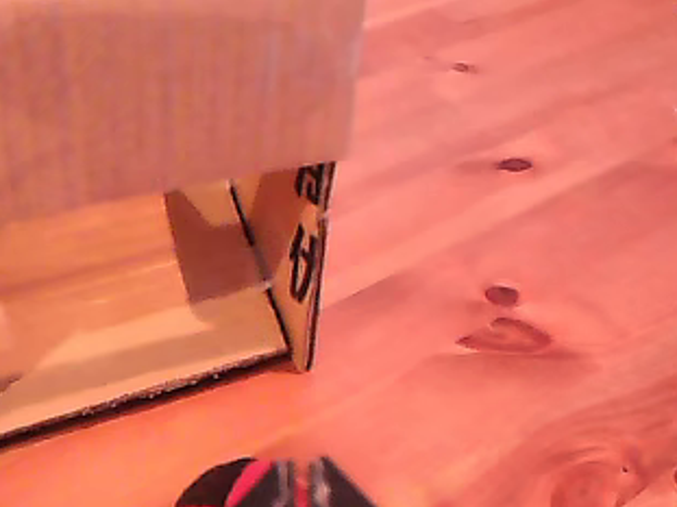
1. Let me know the depth of the cardboard dice tower located at (79, 103). Measure in centimetres.
Approximately 27.9 centimetres
2. Let me know the depth of the surface at (238, 205). Measure in centimetres.
Approximately 42.6 centimetres
3. Let me know the depth of the surface at (268, 188). Measure in centimetres.
Approximately 38.5 centimetres
4. Let me know the depth of the surface at (621, 53). Measure in centimetres.
Approximately 64.0 centimetres
5. Let me know the depth of the surface at (651, 3). Measure in centimetres.
Approximately 70.3 centimetres
6. Let me know the depth of the surface at (170, 305). Measure in centimetres.
Approximately 39.9 centimetres
7. Give the 3D distance separating the surface at (238, 205) and the cardboard dice tower located at (79, 103). Measure in centimetres.
Approximately 15.2 centimetres
